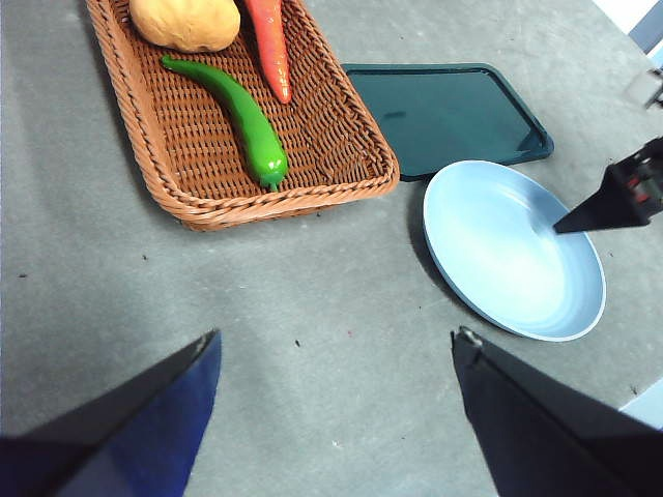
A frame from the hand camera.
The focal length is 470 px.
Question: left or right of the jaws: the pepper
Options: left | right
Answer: left

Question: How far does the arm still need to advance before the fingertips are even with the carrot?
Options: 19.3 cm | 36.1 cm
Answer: 36.1 cm

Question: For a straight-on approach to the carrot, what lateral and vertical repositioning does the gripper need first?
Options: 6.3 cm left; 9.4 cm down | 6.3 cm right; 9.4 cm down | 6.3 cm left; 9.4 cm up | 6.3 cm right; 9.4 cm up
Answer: 6.3 cm left; 9.4 cm up

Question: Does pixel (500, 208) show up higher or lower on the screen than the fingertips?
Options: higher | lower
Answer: higher

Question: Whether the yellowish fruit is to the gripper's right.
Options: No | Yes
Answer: No

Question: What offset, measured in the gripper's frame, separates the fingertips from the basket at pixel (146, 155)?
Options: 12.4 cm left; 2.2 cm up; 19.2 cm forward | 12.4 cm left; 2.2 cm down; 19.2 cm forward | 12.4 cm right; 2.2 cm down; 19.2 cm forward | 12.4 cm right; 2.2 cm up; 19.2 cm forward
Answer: 12.4 cm left; 2.2 cm up; 19.2 cm forward

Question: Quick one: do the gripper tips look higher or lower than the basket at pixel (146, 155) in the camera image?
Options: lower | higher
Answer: lower

